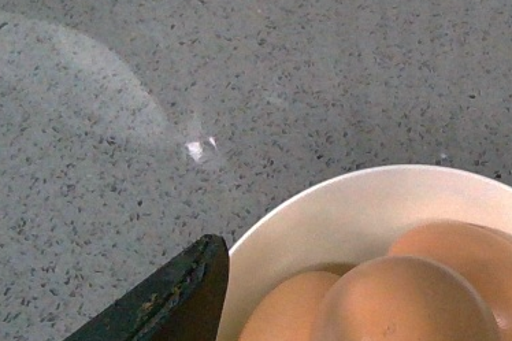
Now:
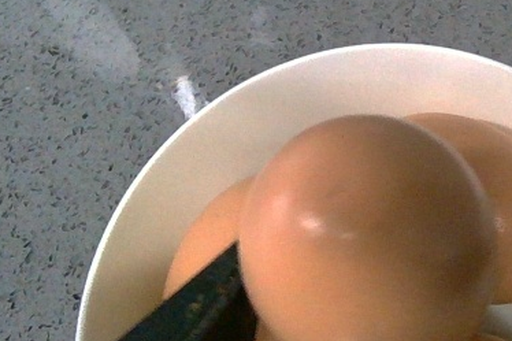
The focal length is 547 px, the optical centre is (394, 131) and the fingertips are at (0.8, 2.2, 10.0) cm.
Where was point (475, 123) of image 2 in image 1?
[479, 232]
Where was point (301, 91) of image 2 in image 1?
[337, 205]
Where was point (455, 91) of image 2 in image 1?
[463, 203]
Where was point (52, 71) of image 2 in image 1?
[110, 160]
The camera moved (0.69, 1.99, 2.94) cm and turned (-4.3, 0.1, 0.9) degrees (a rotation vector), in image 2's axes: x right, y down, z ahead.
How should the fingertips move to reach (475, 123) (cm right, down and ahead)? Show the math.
Same point in image 1: (479, 232)
Lens distortion: small
Without the rotation = (479, 232) rotated by (4.3, -0.1, -0.9) degrees = (478, 189)
Disparity in y = 189 - 123 = 66 px
Pixels from centre = 189 - 131 = 58 px
Depth = (focal length * move down - pixels from centre * move ahead) / disparity = (547 * 1.99 - 58 * 2.94) / 66 = (1088.53 - 170.52) / 66 = 918.01 / 66 = 13.9 cm
Right of the camera = (x - centre x) * depth / focal length = (475 - 394) * 13.9 / 547 = 2.1 cm
Down from the camera = (y - centre y) * depth / focal length = (123 - 131) * 13.9 / 547 = -0.2 cm
Offset = (right, down, depth) - fingertips = (2.1, -0.2, 13.9) - (0.8, 2.2, 10.0) = (1.3, -2.4, 3.9) cm
Would the fingertips close on that exact spot? no
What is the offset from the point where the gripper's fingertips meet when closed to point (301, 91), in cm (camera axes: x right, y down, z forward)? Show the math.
Same point in image 1: (337, 205)
Lens distortion: small
Without the rotation = (337, 205) rotated by (4.3, -0.1, -0.9) degrees = (337, 164)
Disparity in y = 164 - 91 = 73 px
Pixels from centre = 164 - 131 = 33 px
Depth = (focal length * move down - pixels from centre * move ahead) / disparity = (547 * 1.99 - 33 * 2.94) / 73 = (1088.53 - 97.02) / 73 = 991.51 / 73 = 13.6 cm
Right of the camera = (x - centre x) * depth / focal length = (301 - 394) * 13.6 / 547 = -2.3 cm
Down from the camera = (y - centre y) * depth / focal length = (91 - 131) * 13.6 / 547 = -1.0 cm
Offset = (right, down, depth) - fingertips = (-2.3, -1.0, 13.6) - (0.8, 2.2, 10.0) = (-3.1, -3.2, 3.6) cm
Would the fingertips close on that exact spot? no
